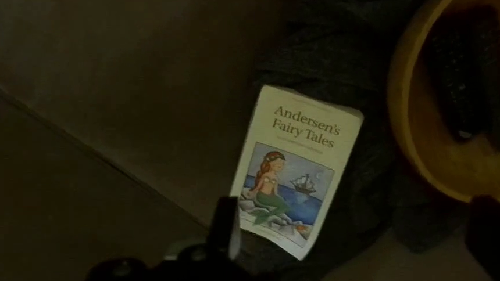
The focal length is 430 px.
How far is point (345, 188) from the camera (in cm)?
53.1
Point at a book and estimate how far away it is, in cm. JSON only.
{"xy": [303, 130], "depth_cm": 51.8}
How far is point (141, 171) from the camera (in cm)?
54.5
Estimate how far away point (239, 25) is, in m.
0.52
